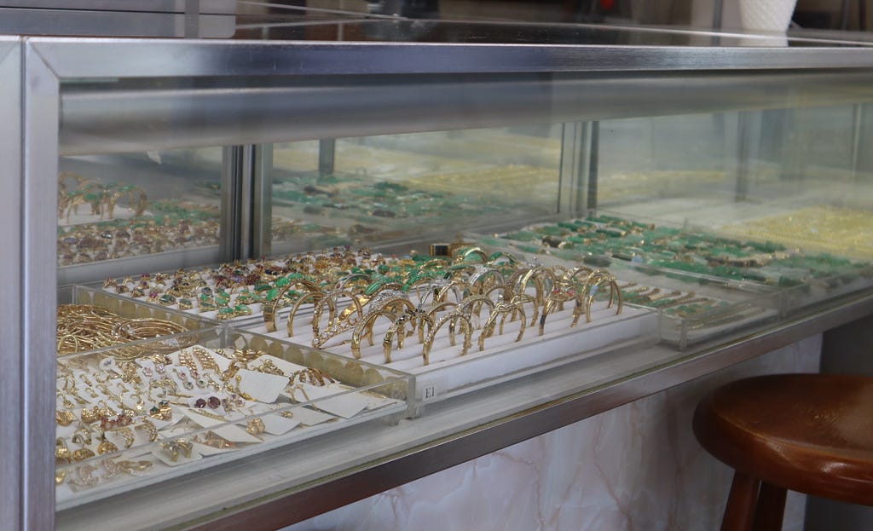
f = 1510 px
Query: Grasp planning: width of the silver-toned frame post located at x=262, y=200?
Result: 0.02 meters
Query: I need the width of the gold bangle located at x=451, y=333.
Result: 0.06 meters
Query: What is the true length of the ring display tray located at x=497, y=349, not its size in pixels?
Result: 0.39 meters
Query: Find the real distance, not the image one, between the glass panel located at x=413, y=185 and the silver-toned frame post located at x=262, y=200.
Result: 0.24 meters
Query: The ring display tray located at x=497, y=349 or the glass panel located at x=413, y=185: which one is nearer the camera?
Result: the ring display tray
